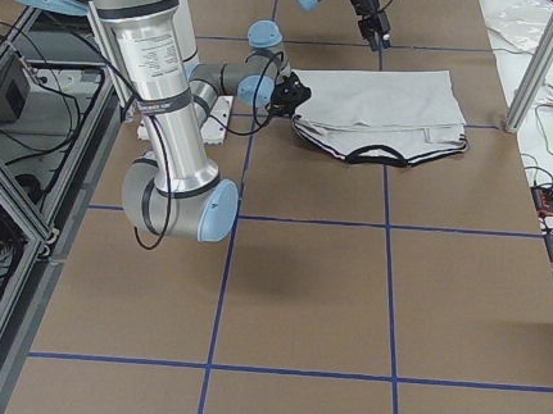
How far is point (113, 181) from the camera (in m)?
1.317
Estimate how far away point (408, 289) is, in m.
1.132
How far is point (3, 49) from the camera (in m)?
1.765
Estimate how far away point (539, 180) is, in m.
1.455
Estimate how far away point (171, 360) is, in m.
1.030
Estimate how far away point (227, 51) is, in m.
1.674
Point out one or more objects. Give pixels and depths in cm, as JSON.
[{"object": "clear plastic sheet", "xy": [524, 19], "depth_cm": 197.2}]
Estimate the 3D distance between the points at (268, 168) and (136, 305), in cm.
52.2
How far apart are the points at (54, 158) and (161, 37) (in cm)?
195.5
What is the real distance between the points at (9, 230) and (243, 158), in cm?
129.9
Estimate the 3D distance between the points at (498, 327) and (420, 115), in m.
0.710
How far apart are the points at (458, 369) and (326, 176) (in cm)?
61.5
